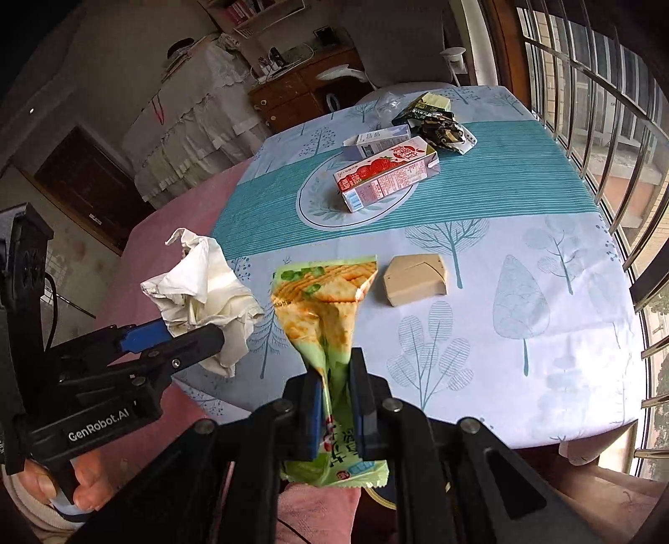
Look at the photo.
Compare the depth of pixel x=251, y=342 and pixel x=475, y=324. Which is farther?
Pixel x=251, y=342, by depth.
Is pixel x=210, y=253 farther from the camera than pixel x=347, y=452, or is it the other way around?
Farther: pixel x=210, y=253
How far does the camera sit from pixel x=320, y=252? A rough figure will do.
It's about 32 cm away.
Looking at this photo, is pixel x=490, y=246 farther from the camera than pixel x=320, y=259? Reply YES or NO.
NO
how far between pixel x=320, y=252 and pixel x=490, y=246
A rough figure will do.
approx 20 cm
